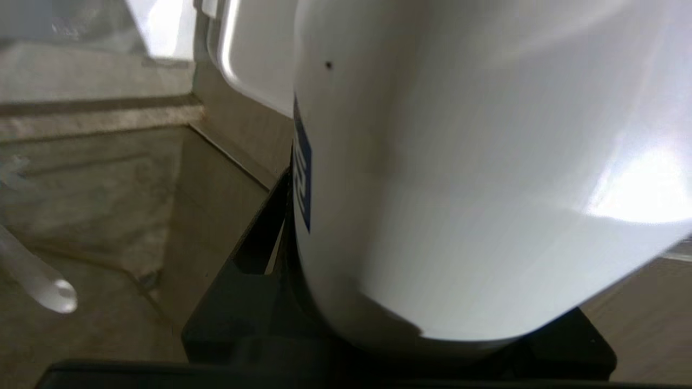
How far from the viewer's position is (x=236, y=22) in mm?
280

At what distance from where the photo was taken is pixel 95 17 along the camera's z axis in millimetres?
252
